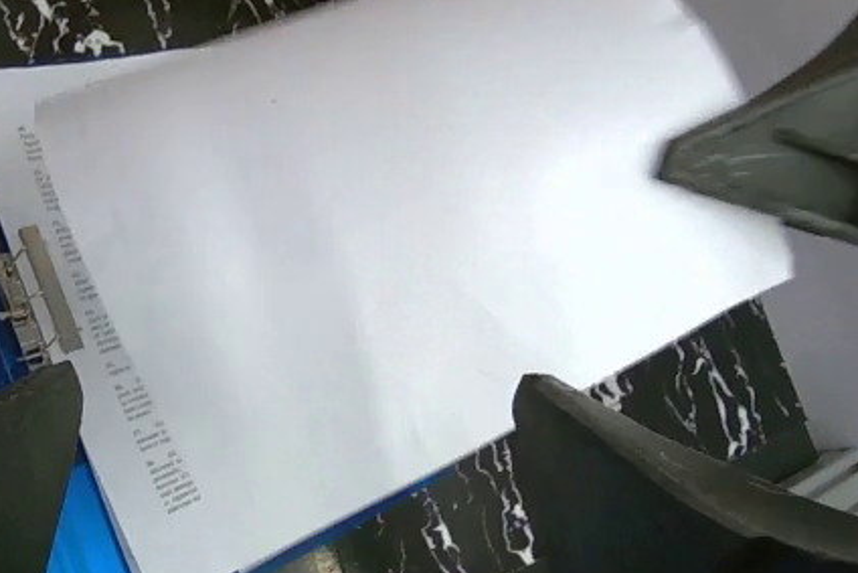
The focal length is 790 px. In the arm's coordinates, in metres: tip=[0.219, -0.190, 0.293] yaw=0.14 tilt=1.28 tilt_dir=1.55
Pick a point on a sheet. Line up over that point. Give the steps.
Sheet: at (383, 205)
Where the gripper would land: (26, 514)
Offset right in the picture ≈ 0.047 m
Offset up in the picture ≈ 0.071 m
Picture right, in the arm's axes = (cos(yaw), sin(yaw)) = (cos(0.14), sin(0.14)) = (0.990, 0.140)
Picture up, in the arm's axes = (-sin(yaw), cos(yaw)) = (-0.140, 0.990)
Move = offset right × picture right + offset up × picture up = 0.047 × (0.990, 0.140) + 0.071 × (-0.140, 0.990) = (0.037, 0.077) m
Goal = tip + move = (0.219, -0.190) + (0.037, 0.077) = (0.256, -0.113) m
Distance to move = √(0.037² + 0.077²) = 0.085 m
Lined up to begin with (within 0.02 m)? 0.085 ≥ 0.02, so no
